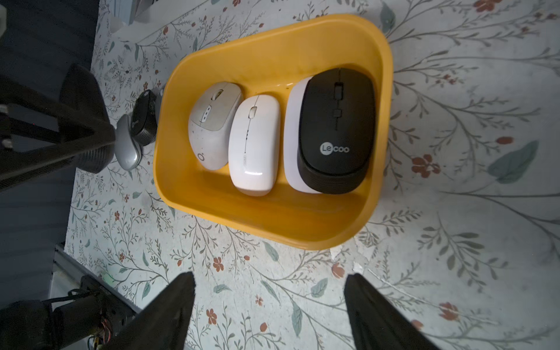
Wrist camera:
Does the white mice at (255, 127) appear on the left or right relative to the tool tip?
left
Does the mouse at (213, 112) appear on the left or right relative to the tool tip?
left
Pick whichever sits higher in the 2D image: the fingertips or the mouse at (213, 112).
the mouse at (213, 112)
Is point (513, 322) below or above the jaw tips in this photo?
below
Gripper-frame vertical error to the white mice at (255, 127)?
3.2 cm up
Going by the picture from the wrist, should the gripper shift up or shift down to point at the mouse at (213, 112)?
up
